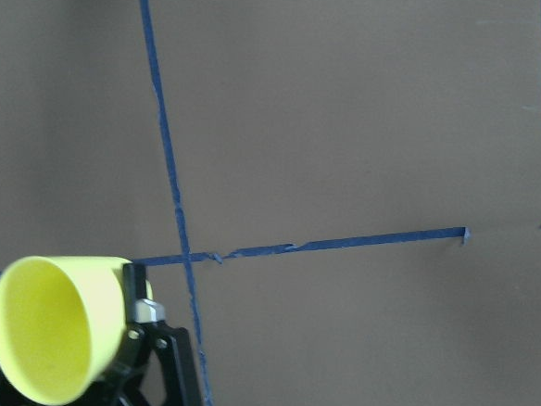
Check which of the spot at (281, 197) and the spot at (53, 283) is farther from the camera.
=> The spot at (281, 197) is further away.
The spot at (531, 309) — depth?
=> 447 mm from the camera.
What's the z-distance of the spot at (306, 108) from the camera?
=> 453 mm.
